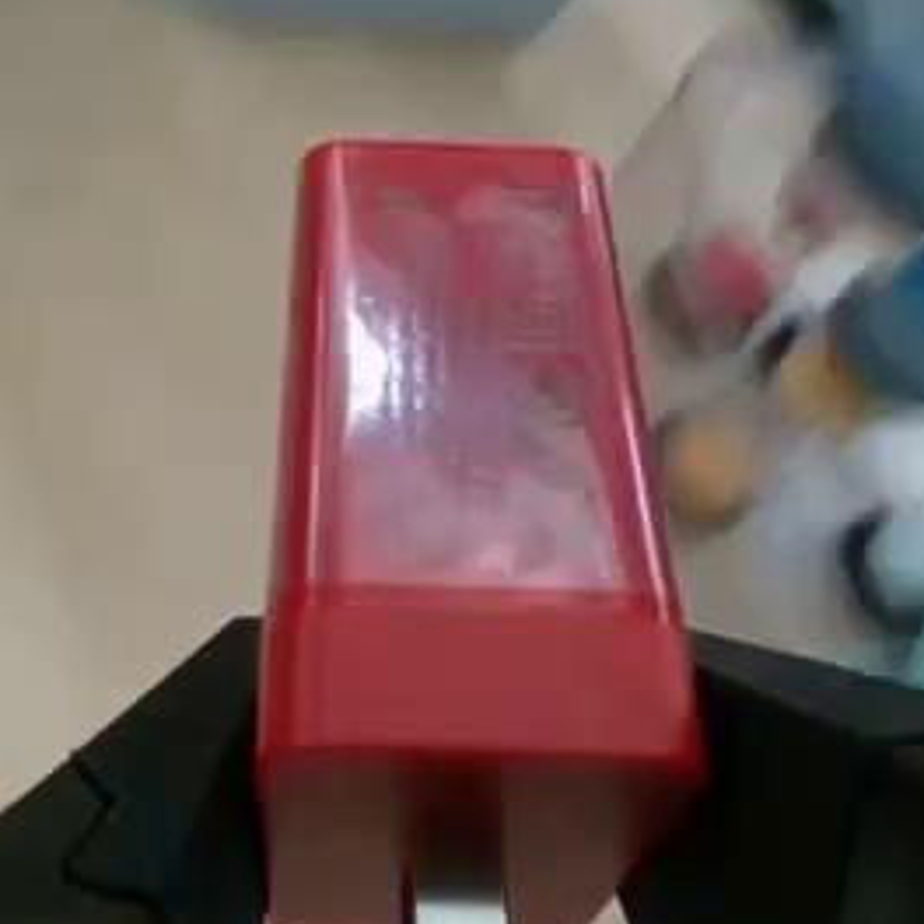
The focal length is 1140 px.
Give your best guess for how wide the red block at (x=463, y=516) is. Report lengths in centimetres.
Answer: 2.7 cm.
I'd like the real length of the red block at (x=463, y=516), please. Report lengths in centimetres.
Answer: 5.4 cm.
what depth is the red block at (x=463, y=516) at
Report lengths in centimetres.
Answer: 7.8 cm.
